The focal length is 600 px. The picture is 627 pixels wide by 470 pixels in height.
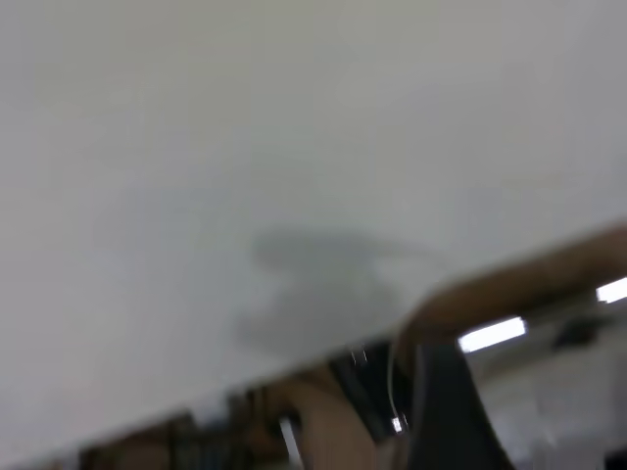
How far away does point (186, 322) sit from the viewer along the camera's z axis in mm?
513

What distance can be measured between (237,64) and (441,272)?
24.6cm

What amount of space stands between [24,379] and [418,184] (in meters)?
0.376

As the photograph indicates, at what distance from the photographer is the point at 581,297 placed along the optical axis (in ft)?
1.628

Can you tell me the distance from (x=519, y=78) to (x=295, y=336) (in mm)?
283

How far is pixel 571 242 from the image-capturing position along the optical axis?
1.620ft

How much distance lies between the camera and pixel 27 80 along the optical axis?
520 mm

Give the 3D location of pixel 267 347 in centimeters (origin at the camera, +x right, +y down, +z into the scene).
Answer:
(-4.4, 8.9, 51.0)

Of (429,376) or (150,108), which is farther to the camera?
(150,108)

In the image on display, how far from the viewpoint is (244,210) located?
510 millimetres

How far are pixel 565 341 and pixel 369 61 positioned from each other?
0.283 m

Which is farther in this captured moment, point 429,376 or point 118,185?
point 118,185

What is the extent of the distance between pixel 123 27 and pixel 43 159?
132 millimetres

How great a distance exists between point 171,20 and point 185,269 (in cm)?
21.3

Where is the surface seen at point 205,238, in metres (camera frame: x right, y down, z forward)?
(-0.098, -0.003, 0.512)

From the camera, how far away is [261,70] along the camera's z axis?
0.509 m

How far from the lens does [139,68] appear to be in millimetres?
515

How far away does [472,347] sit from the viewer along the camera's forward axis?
49.9 centimetres

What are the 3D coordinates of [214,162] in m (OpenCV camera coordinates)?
(-0.090, -0.068, 0.511)

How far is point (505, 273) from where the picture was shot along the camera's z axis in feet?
1.629
